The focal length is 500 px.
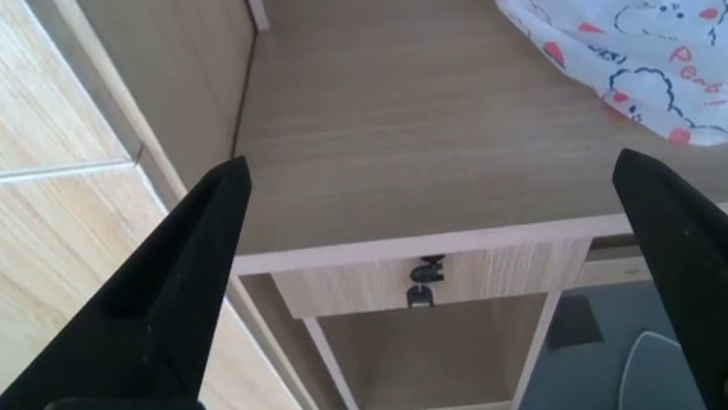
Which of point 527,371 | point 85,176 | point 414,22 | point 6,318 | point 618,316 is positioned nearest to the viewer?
point 85,176

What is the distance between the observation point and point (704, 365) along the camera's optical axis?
9.2 centimetres

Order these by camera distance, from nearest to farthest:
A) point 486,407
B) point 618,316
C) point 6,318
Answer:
point 6,318 → point 486,407 → point 618,316

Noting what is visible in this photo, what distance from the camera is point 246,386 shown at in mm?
601

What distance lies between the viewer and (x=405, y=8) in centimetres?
57.2

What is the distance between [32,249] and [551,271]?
1.408 ft

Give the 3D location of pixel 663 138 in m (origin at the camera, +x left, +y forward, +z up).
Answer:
(-0.262, 0.419, 0.058)

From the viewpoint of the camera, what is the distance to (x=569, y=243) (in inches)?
16.73

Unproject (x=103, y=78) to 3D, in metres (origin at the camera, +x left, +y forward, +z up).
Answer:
(0.146, 0.281, 0.071)

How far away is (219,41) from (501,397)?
27.56 inches

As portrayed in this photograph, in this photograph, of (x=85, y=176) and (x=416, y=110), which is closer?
(x=85, y=176)

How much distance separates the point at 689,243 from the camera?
9.7 cm

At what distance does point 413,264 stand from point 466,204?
0.231 ft

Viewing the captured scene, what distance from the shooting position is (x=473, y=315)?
2.966 feet

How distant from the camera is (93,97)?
0.276m

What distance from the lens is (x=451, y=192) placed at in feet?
1.348

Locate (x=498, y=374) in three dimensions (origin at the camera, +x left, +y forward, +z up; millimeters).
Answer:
(-230, 846, -288)

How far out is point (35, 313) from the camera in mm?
441

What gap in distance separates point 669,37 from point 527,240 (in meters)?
0.186

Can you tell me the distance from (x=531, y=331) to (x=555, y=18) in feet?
1.250

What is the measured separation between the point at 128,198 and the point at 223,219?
0.832ft

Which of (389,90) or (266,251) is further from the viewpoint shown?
(389,90)

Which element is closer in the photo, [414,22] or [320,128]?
[320,128]
